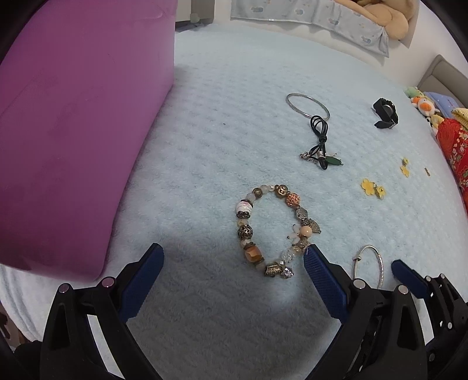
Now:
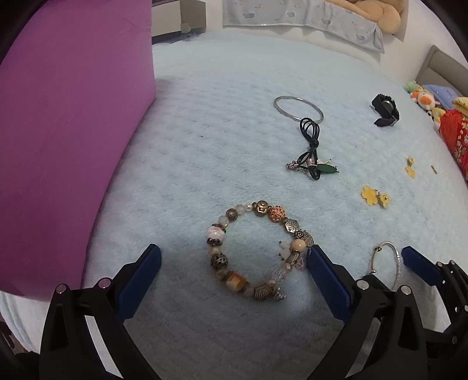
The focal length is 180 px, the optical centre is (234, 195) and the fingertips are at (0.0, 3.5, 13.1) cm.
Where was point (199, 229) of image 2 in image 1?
[228, 204]
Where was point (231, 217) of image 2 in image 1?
[257, 195]
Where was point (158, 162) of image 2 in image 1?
[184, 144]
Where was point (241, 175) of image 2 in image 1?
[262, 160]
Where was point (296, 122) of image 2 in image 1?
[306, 118]
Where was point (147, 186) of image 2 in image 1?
[176, 165]
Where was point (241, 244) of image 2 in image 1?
[264, 218]
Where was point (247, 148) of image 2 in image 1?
[265, 138]
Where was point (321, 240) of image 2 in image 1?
[330, 219]
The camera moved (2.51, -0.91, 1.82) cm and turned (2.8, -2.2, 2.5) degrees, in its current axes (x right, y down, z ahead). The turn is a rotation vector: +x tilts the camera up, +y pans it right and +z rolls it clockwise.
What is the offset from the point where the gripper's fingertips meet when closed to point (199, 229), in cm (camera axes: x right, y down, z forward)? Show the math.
Match in image 1: (228, 204)
Lens distortion: small
Corrected for the turn = (228, 204) rotated by (-2.8, 2.2, -2.5) degrees = (235, 213)
Shift in x = 235 - 199 = 36 px
Pixels from centre = 235 - 234 = 1 px
Depth = (focal length * move right - pixels from centre * move ahead) / shift = (180 * 2.51 - 1 * 1.82) / 36 = (451.8 - 1.82) / 36 = 449.98 / 36 = 12.5 cm
Right of the camera = (x - centre x) * depth / focal length = (199 - 234) * 12.5 / 180 = -2.4 cm
Down from the camera = (y - centre y) * depth / focal length = (229 - 195) * 12.5 / 180 = 2.4 cm
From the fingertips = (right, down, depth) - fingertips = (-2.4, 2.4, 12.5) - (0.0, 3.5, 13.1) = (-2.4, -1.1, -0.6) cm
If I closed now, would that point be between the fingertips? maybe
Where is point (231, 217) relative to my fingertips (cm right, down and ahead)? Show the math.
Match in image 1: (257, 195)
Lens distortion: small
Corrected for the turn = (257, 195) rotated by (-2.8, 2.2, -2.5) degrees = (264, 203)
Shift in x = 264 - 231 = 33 px
Pixels from centre = 264 - 234 = 30 px
Depth = (focal length * move right - pixels from centre * move ahead) / shift = (180 * 2.51 - 30 * 1.82) / 33 = (451.8 - 54.6) / 33 = 397.2 / 33 = 12.0 cm
Right of the camera = (x - centre x) * depth / focal length = (231 - 234) * 12.0 / 180 = -0.2 cm
Down from the camera = (y - centre y) * depth / focal length = (217 - 195) * 12.0 / 180 = 1.5 cm
From the fingertips = (right, down, depth) - fingertips = (-0.2, 1.5, 12.0) - (0.0, 3.5, 13.1) = (-0.2, -2.0, -1.1) cm
If I closed now, would that point be between the fingertips? no
